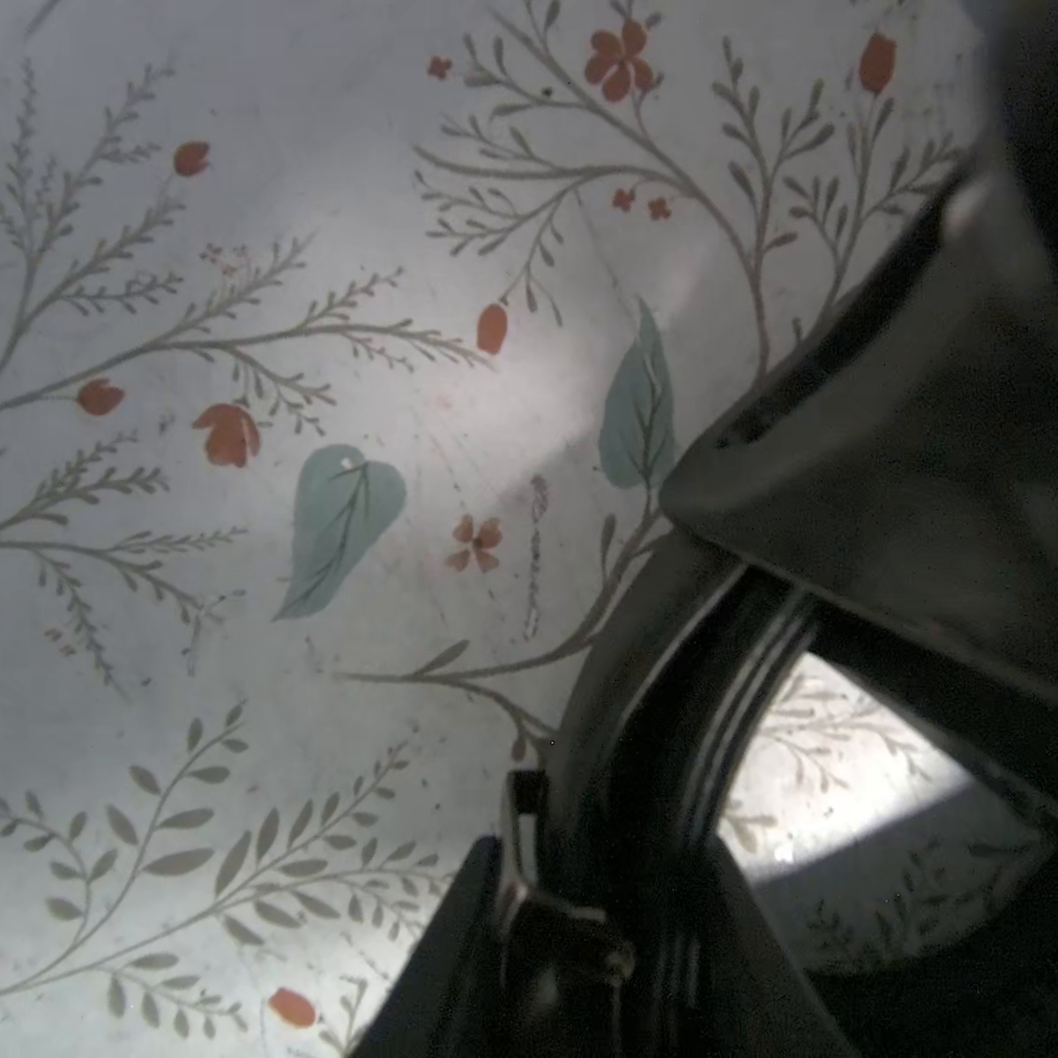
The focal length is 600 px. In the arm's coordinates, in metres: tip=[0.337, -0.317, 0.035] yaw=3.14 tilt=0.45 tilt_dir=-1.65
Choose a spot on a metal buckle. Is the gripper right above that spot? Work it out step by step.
Metal buckle: pixel (544, 915)
Going straight down, the gripper lands at: (594, 866)
Error right in the image ≈ -0.008 m
Error up in the image ≈ 0.003 m
Image right, in the arm's axes = (cos(yaw), sin(yaw)) = (cos(3.14), sin(3.14)) = (-1.000, 0.002)
Image up, in the arm's axes = (-sin(yaw), cos(yaw)) = (-0.002, -1.000)
Move = error right × image right + error up × image up = -0.008 × (-1.000, 0.002) + 0.003 × (-0.002, -1.000) = (0.008, -0.003) m
Goal = tip + move = (0.337, -0.317) + (0.008, -0.003) = (0.345, -0.320) m
Length of the move = √(0.008² + (-0.003)²) = 0.009 m
Lined up (within 0.02 m)? 0.009 < 0.02, so yes
